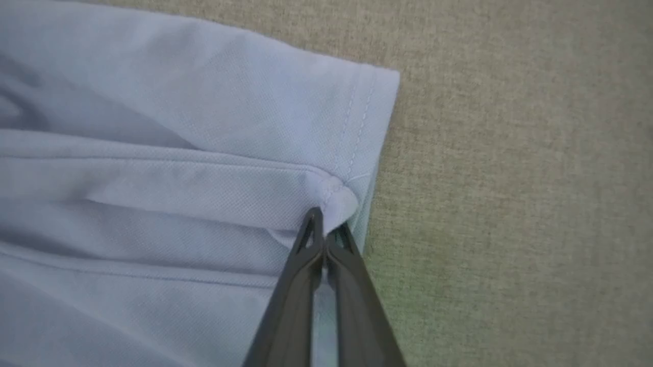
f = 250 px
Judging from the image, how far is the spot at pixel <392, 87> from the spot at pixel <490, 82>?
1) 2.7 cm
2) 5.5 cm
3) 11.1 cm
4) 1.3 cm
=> 2
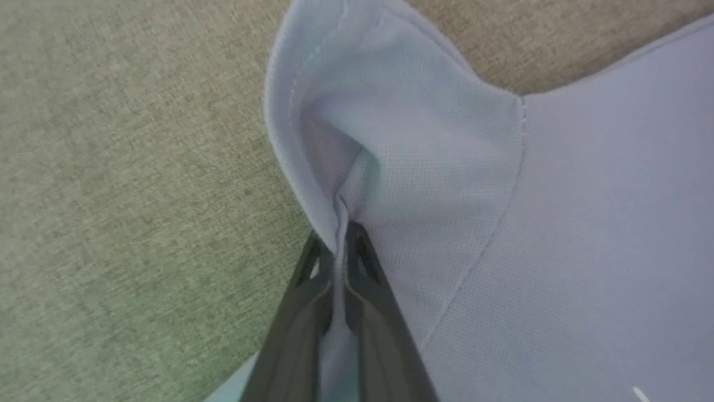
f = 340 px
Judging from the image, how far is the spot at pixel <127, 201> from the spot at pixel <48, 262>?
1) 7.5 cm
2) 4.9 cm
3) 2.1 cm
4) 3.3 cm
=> 4
